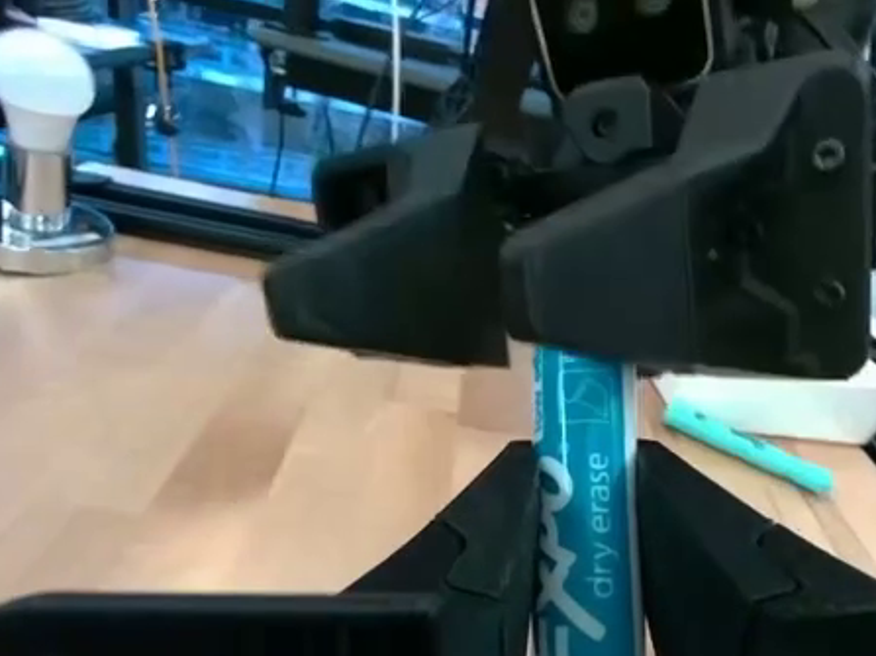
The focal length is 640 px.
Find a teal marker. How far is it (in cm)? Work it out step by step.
Pixel: (686, 420)
Edge pixels: (667, 409), (832, 488)
Span in pixels = √((832 - 667)² + (488 - 409)²) = 183 px
Physical span ≈ 12.1 cm
Distance = focal length · physical span / span in pixels = 640 · 12.1 / 183 = 42.3 cm
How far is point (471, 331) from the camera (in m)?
0.150
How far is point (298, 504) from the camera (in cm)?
32.1
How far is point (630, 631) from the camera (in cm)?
8.5
